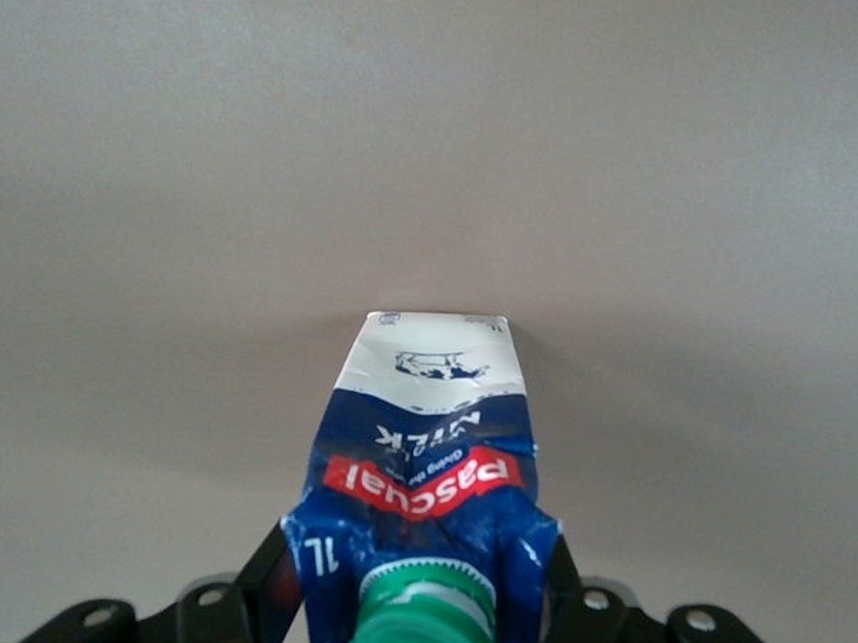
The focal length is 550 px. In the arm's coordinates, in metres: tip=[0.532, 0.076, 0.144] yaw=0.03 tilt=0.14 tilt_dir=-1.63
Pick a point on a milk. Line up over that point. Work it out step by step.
Milk: at (422, 471)
Where the gripper would land: (423, 545)
Gap right in the image ≈ 0.001 m
Gap up in the image ≈ 0.026 m
Image right, in the arm's axes = (cos(yaw), sin(yaw)) = (cos(0.03), sin(0.03)) = (1.000, 0.030)
Image up, in the arm's axes = (-sin(yaw), cos(yaw)) = (-0.030, 1.000)
Move = gap right × image right + gap up × image up = 0.001 × (1.000, 0.030) + 0.026 × (-0.030, 1.000) = (0.000, 0.026) m
Target = tip + move = (0.532, 0.076) + (0.000, 0.026) = (0.532, 0.102) m
Distance to move = √(0.000² + 0.026²) = 0.026 m
Lined up already (within 0.02 m)? 0.026 ≥ 0.02, so no
